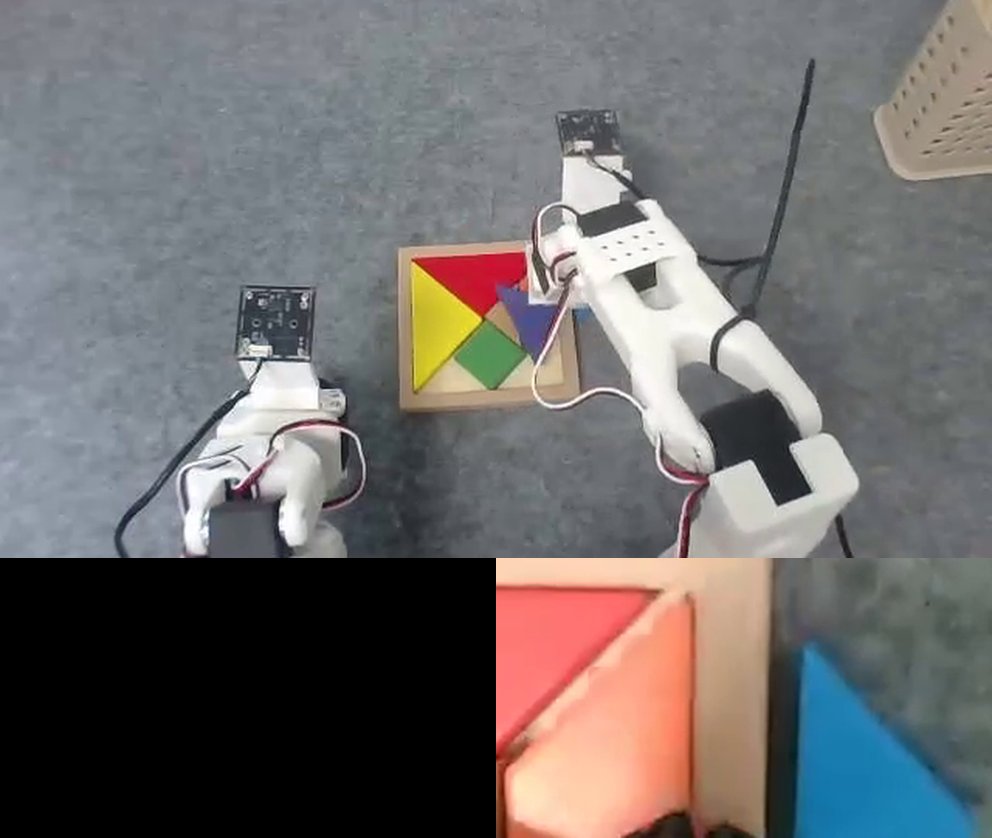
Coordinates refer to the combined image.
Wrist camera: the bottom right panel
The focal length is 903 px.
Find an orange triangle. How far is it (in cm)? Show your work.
Pixel: (619, 748)
Opposite edges: (566, 691), (683, 809)
Span in the image = sqrt((683 - 566)**2 + (809 - 691)**2) = 166 px
Physical span ~ 2.2 cm
Distance from the camera = focal length * physical span / span in the image = 903 * 2.2 / 166 = 12.0 cm
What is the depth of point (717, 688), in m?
0.117
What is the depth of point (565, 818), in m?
0.123
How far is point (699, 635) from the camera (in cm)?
11.6
